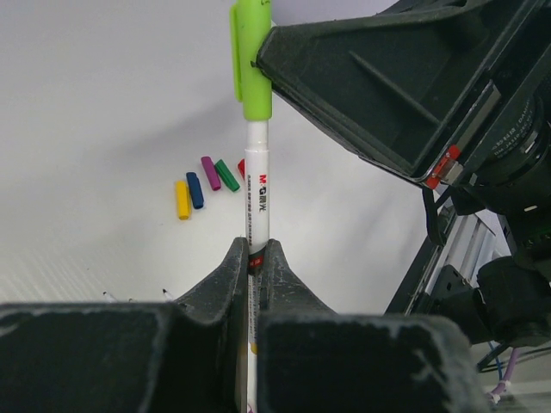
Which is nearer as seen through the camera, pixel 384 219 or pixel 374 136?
pixel 374 136

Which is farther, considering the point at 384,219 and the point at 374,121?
the point at 384,219

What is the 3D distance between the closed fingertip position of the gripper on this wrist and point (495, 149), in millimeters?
119

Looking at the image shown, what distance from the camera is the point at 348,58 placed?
4.74 inches

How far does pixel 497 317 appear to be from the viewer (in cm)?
35.1

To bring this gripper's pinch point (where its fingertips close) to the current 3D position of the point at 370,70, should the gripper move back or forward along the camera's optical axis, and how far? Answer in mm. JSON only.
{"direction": "back", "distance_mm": 25}

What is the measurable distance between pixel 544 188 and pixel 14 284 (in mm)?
364

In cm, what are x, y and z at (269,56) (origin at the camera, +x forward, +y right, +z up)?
(11.1, -0.2, 5.0)

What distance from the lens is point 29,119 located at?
319 millimetres

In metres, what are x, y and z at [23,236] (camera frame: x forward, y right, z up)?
(0.268, -0.202, -0.022)

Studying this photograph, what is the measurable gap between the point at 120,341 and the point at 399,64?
0.441 ft

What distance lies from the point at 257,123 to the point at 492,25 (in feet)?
0.331

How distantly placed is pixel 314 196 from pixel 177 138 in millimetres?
191

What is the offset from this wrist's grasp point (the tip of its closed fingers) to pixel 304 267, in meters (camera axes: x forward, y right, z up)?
(0.240, 0.033, -0.048)

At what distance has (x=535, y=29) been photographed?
0.432ft

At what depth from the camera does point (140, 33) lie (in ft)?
1.497

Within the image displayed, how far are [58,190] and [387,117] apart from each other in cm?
29.1

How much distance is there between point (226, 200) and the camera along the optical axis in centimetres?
38.4

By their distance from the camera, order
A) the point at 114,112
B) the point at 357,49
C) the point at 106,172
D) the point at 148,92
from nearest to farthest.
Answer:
the point at 357,49, the point at 106,172, the point at 114,112, the point at 148,92

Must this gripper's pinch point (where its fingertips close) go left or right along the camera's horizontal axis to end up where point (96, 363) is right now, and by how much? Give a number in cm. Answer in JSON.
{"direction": "left", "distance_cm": 1.8}

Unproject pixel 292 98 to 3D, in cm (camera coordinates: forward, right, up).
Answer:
(13.0, 0.7, 4.2)

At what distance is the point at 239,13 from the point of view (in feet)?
0.364

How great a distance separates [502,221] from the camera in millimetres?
257

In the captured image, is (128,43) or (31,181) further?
(128,43)

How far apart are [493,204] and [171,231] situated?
0.889 ft

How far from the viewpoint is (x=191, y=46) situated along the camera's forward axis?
49.5 centimetres

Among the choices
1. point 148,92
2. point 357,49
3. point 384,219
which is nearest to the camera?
point 357,49
